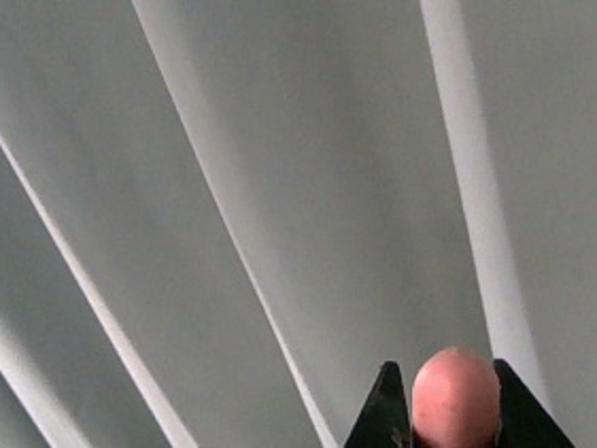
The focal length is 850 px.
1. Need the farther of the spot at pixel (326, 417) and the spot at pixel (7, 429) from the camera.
The spot at pixel (7, 429).
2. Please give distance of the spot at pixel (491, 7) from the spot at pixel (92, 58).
Approximately 22.6 cm.
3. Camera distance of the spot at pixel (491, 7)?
Approximately 30.0 cm.
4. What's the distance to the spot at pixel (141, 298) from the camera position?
Approximately 53.6 cm.
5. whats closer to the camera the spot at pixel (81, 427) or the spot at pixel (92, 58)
The spot at pixel (92, 58).
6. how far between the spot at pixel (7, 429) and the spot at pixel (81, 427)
Approximately 12.0 cm.
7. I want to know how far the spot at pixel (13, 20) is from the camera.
Approximately 43.0 cm.
